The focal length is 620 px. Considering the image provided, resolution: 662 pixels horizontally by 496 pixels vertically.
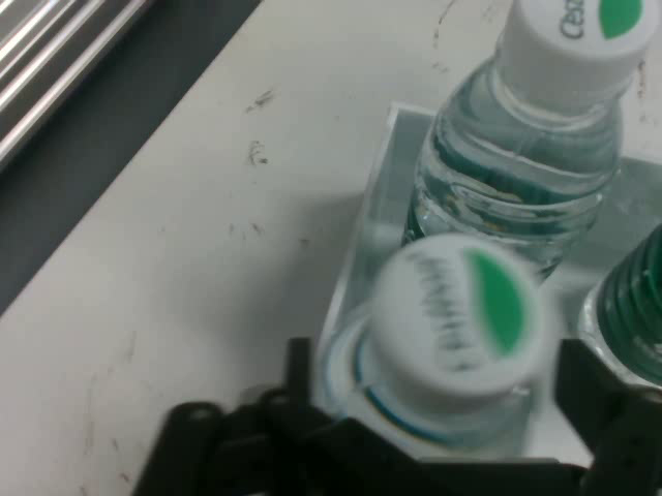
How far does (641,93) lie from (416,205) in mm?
214

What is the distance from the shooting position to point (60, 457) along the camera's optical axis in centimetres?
28.4

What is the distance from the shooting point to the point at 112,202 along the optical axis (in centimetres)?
33.4

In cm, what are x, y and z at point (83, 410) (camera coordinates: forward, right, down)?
(29.2, -11.5, 7.6)

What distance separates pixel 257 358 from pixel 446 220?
0.457ft

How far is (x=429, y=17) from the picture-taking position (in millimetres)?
377

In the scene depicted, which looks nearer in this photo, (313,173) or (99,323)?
(99,323)

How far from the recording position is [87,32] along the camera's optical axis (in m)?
0.46

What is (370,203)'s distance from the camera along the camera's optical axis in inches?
9.80

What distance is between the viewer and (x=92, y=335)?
0.31 m

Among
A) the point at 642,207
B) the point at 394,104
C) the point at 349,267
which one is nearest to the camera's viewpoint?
the point at 349,267

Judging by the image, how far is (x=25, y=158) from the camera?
46.0 centimetres

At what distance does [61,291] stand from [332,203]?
0.471ft

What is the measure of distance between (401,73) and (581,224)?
201mm

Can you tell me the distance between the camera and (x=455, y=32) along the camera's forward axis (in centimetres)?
37.2

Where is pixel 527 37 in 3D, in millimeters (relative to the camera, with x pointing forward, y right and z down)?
(139, 43, -46)

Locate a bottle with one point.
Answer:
[454,319]

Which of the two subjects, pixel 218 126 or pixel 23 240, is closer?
pixel 218 126
